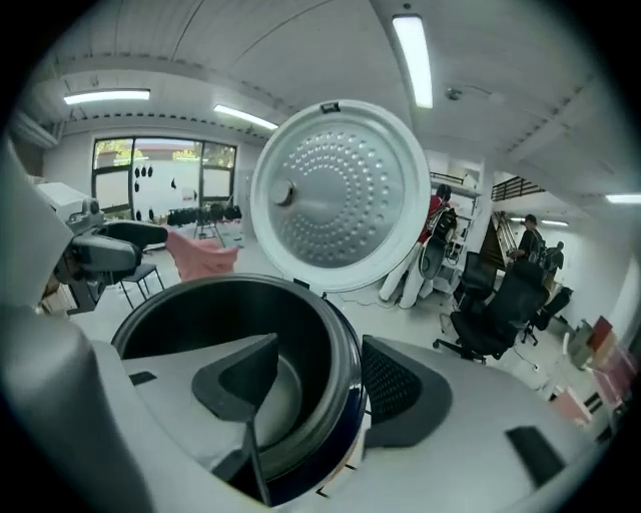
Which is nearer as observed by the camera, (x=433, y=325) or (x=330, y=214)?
(x=330, y=214)

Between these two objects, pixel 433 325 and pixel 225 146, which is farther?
pixel 225 146

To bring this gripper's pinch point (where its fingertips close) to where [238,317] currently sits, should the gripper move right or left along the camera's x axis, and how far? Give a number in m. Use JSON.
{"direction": "left", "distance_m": 0.092}

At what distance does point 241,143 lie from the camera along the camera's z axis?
3128 millimetres

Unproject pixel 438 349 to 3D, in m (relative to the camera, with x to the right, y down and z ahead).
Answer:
(1.202, 0.901, 1.185)

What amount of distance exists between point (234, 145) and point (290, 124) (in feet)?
15.280

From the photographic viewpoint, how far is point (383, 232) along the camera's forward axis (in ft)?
0.551

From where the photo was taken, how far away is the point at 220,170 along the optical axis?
3.164m

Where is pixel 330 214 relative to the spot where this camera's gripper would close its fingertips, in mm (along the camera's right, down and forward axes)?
(19, -115, 91)

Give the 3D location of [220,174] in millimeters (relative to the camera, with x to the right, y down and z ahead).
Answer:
(-2616, -2264, 3205)

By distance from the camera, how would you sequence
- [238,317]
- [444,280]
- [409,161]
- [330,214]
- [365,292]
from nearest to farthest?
[409,161]
[238,317]
[330,214]
[365,292]
[444,280]

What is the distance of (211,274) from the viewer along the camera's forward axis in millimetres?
1333

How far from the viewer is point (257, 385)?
6.8 cm

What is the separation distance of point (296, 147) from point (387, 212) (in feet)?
0.539

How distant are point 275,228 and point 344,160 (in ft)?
0.491

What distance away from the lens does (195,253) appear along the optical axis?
1.115m

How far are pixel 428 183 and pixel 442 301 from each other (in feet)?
9.220

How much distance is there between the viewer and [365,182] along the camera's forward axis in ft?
0.543

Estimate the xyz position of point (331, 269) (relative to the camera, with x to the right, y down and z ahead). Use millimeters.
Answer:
(14, 11, 212)

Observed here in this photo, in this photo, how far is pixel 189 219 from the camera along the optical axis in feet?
7.141

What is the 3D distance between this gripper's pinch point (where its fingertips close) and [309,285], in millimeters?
115

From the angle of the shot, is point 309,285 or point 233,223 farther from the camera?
point 233,223

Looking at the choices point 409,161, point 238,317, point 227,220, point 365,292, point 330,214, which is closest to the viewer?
point 409,161

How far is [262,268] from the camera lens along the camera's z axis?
2.426 metres

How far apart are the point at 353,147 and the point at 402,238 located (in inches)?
5.01

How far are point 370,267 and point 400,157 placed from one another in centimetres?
13.1

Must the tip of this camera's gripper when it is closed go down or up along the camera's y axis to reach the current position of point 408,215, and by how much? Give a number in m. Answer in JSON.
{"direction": "up", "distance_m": 0.102}
